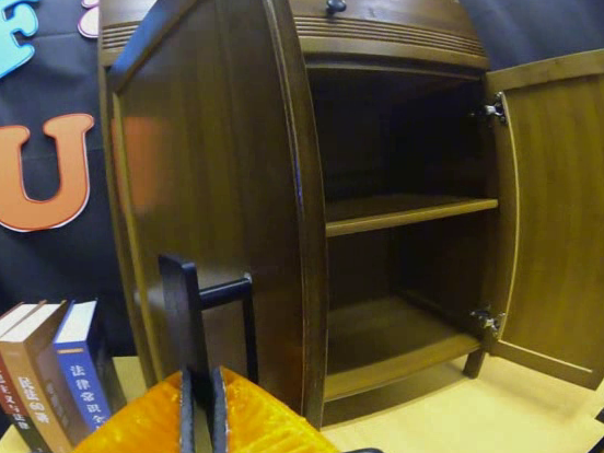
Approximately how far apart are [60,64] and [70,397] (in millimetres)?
786

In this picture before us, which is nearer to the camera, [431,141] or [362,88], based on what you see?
[362,88]

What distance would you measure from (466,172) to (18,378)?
0.712 m

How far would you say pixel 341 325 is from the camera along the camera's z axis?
0.664m

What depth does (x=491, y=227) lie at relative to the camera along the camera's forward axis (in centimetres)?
50.3

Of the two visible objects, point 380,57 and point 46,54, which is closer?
point 380,57

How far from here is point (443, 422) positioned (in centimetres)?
44.5

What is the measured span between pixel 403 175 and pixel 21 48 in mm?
954

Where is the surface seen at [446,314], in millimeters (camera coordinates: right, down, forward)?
(294, 190, 632)

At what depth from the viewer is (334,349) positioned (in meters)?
0.568

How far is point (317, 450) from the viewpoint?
78mm

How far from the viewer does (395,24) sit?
14.98 inches

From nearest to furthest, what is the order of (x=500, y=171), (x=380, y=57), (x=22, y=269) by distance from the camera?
(x=380, y=57) < (x=500, y=171) < (x=22, y=269)

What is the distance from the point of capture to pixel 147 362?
350 millimetres

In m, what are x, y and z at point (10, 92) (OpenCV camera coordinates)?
(-0.640, -0.360, 0.535)

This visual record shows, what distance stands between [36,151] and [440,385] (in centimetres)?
97.9

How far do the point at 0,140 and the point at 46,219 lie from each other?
0.242 m

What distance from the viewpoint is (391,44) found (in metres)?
0.377

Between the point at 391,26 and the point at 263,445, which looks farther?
the point at 391,26

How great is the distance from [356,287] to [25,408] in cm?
67.5

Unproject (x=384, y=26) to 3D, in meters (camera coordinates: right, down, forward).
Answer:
(0.125, -0.282, 0.375)

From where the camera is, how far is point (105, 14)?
263mm

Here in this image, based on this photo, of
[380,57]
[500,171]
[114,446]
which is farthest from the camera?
[500,171]
